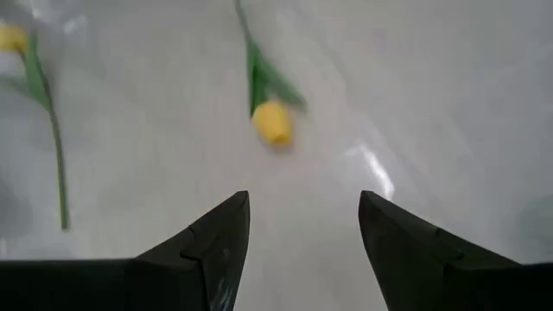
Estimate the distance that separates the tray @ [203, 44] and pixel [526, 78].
This photo doesn't show any tray.
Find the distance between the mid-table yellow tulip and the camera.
27.0 cm.
